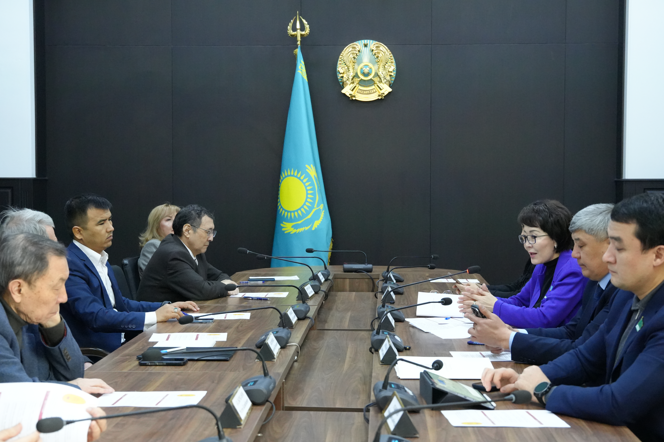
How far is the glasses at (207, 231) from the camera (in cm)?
596.2
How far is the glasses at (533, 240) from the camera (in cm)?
500.4
